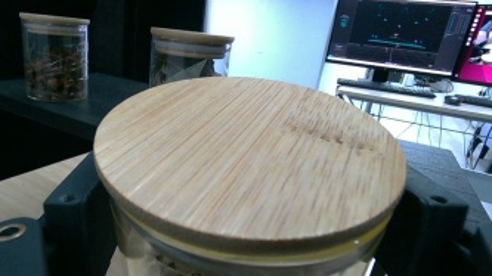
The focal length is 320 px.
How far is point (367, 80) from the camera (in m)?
1.755
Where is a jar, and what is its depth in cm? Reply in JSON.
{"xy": [55, 36], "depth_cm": 32.0}
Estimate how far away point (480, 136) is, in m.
2.812
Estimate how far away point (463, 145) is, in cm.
294.9
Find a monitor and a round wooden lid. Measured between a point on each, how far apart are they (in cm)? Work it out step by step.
Monitor: at (396, 34), depth ≈ 162.5 cm
Round wooden lid: at (250, 168), depth ≈ 6.5 cm
Gap across the image ≈ 110.6 cm
Depth gap = 162.5 - 6.5 = 156.0 cm
Distance = sqrt(gap across the image^2 + depth gap^2) = sqrt(110.6^2 + 156.0^2) = 191.2 cm
